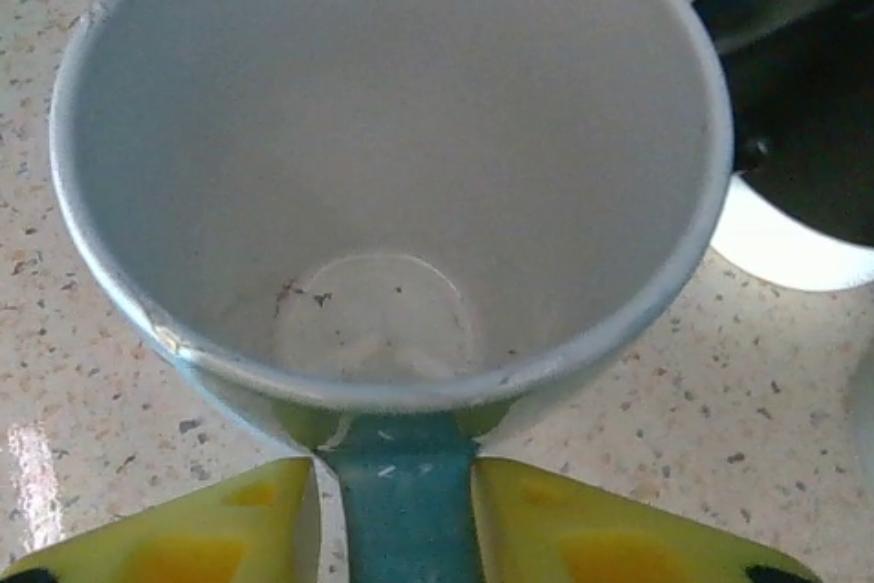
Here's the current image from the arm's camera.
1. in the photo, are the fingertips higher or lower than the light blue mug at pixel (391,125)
lower
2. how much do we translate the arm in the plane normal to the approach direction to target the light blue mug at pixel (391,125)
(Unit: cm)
left by 0.0; up by 3.3
